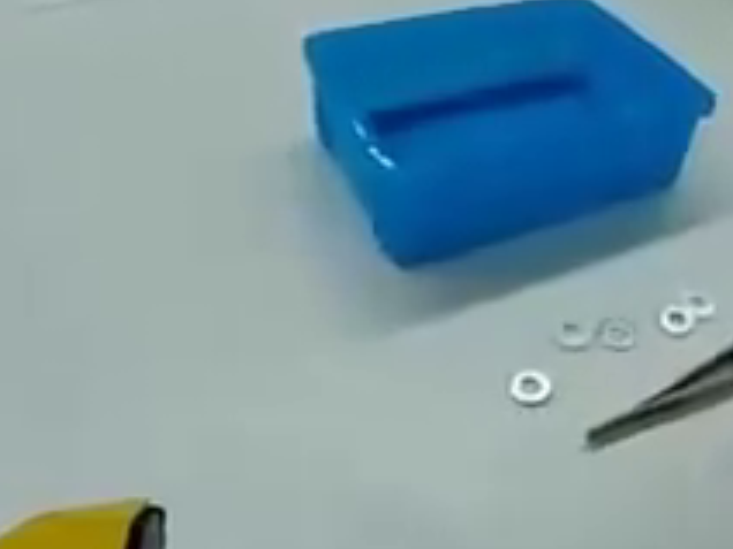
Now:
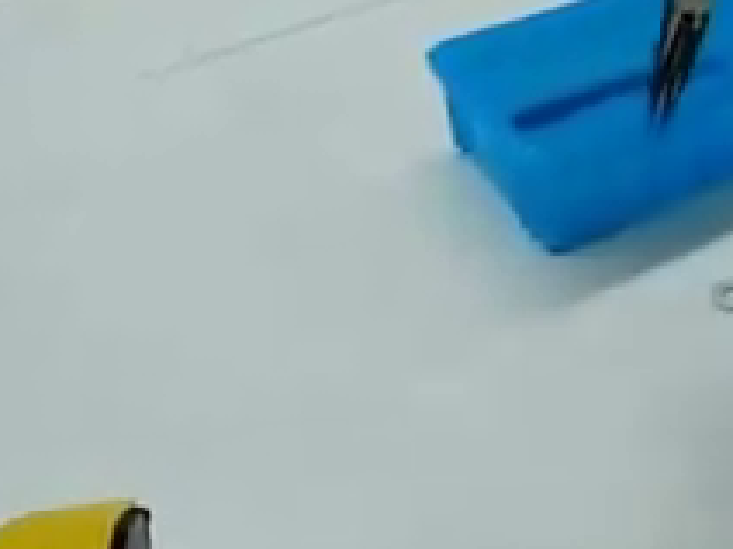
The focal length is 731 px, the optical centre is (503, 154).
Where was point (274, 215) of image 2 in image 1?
[131, 186]
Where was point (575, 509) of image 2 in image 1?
[402, 529]
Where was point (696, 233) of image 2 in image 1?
[544, 264]
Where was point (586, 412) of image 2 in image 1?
[418, 434]
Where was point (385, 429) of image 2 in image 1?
[223, 428]
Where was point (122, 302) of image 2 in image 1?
out of view
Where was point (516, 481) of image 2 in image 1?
[347, 495]
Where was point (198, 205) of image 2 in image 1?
[57, 163]
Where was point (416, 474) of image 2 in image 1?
[251, 477]
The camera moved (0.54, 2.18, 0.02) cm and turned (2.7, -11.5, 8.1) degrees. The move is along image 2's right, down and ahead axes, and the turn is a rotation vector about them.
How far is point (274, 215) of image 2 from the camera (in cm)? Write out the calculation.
Match in image 1: (131, 186)
Lens distortion: too large to triangulate
Depth by eye ≈ 35.6 cm
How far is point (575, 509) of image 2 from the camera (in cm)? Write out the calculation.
Match in image 1: (402, 529)
Lens distortion: too large to triangulate
Depth by eye ≈ 20.9 cm
